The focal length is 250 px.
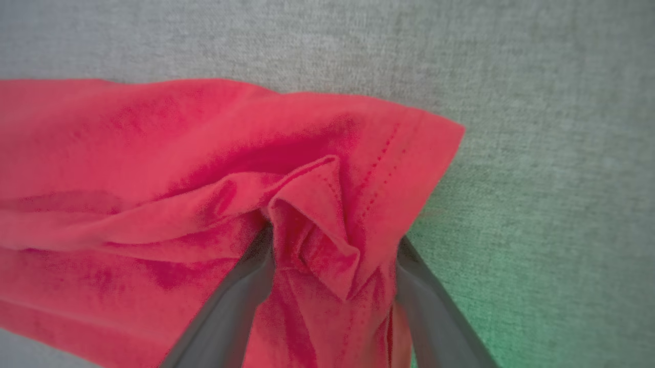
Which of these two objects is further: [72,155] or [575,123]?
[72,155]

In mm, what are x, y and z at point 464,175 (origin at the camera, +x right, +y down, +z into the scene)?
(45, -3, 83)

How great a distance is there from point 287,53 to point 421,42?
4.8 cm

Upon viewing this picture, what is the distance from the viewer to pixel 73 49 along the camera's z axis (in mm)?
120

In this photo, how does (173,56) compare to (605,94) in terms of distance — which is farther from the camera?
(173,56)

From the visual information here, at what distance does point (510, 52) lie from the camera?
0.080 meters

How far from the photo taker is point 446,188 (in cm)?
8.4

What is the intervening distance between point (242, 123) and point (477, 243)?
89 mm

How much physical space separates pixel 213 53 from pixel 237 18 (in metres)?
0.017

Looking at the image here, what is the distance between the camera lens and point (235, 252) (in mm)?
97

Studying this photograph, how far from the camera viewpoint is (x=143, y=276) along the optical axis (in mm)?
109

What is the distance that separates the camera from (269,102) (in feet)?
0.286

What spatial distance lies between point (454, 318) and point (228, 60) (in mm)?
115

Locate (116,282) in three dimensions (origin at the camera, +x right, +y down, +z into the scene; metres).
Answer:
(-0.093, 0.044, 0.109)

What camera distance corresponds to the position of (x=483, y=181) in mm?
82

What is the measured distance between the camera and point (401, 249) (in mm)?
81

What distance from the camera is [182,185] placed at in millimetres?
97

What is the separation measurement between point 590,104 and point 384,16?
7.2 centimetres

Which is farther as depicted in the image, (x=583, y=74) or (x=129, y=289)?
(x=129, y=289)

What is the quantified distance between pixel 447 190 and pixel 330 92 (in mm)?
53

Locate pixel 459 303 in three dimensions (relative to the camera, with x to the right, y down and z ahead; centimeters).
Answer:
(4.5, 4.1, 8.5)
